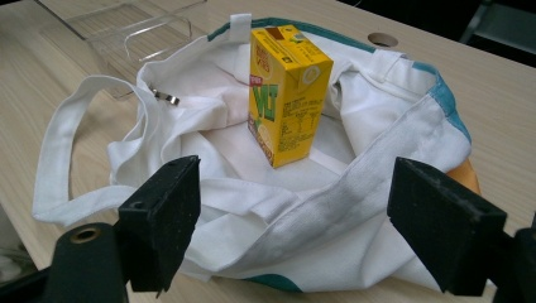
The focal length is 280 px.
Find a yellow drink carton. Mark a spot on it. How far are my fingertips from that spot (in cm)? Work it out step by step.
Where the fingertips would meet: pixel (289, 172), depth ≈ 11.2 cm
Yellow drink carton: pixel (285, 89), depth ≈ 19.8 cm
Ahead = object depth − fingertip depth = 19.8 − 11.2 = 8.6 cm
Right of the fingertips ≈ 0.4 cm
Down from the fingertips ≈ -5.4 cm
Total distance = √(ahead² + right² + down²) = √(8.6² + 0.4² + (-5.4)²) = 10.2 cm
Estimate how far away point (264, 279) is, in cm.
18.1
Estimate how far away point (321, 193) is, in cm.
15.3
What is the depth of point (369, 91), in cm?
26.8
